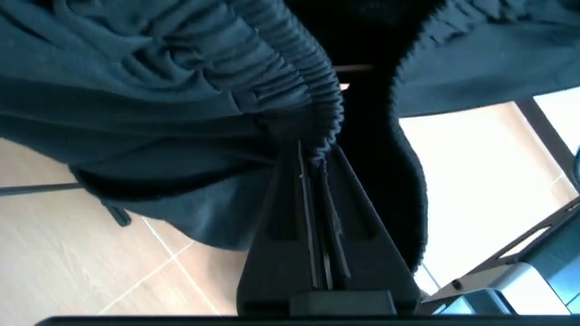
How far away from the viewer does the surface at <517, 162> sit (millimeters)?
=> Around 1403 millimeters.
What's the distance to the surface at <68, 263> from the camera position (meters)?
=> Around 1.180 meters.
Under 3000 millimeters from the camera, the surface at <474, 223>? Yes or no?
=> Yes.
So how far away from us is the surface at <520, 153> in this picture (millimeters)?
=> Around 1407 millimeters.
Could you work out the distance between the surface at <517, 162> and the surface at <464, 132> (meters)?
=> Around 0.299 meters.
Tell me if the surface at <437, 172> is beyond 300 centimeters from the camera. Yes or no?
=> No.
